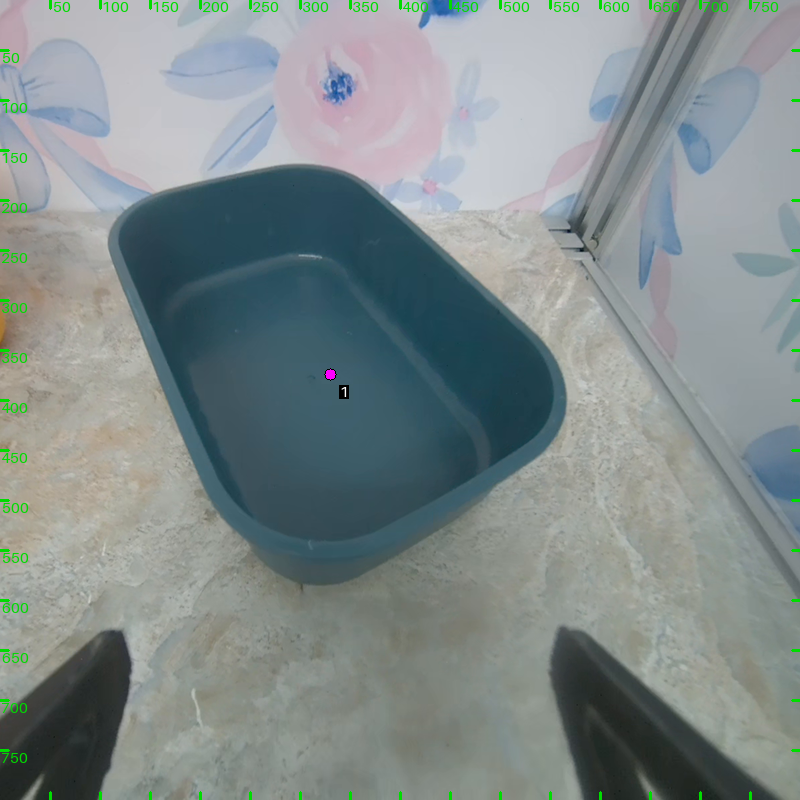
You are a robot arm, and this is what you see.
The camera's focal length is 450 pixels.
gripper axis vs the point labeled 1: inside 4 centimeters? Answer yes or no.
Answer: yes
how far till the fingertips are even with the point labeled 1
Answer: 19.1 centimeters
